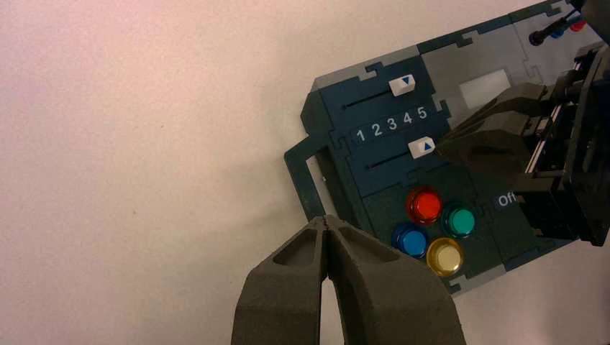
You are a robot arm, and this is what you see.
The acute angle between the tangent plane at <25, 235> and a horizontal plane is 0°.
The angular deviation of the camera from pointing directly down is 7°.
